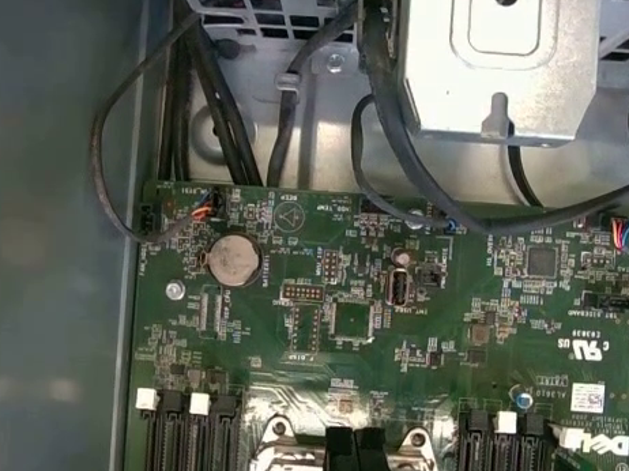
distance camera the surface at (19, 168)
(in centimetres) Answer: It's roughly 14.2 centimetres from the lens.
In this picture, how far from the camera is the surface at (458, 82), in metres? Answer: Maybe 0.135 metres.
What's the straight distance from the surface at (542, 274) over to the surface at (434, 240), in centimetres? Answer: Around 4.5 centimetres, point to point.
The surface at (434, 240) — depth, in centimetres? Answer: Close to 21.6 centimetres.
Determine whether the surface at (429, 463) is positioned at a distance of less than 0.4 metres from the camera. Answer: Yes.
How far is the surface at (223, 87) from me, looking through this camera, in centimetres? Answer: About 22.7 centimetres from the camera.
